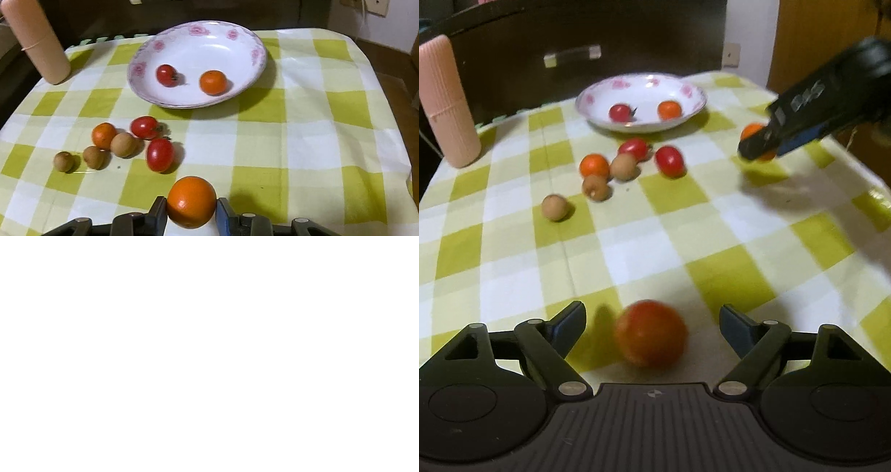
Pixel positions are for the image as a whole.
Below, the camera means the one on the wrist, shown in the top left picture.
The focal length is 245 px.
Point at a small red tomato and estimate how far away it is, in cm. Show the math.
Pixel: (166, 75)
Edge pixels: (163, 64), (170, 87)
Size in pixels = √((170 - 163)² + (87 - 64)²) = 24 px
Real size ≈ 3.1 cm
Distance from the camera = focal length × real size / size in pixels = 245 × 3.1 / 24 = 31.6 cm
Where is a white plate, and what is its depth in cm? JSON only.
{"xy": [250, 50], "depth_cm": 30.9}
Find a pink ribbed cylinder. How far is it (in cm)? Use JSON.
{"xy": [34, 37], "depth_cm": 30.2}
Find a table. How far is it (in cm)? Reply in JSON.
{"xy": [313, 129], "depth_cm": 24.4}
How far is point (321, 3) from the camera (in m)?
0.281
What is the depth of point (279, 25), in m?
0.340
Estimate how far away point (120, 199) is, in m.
0.248
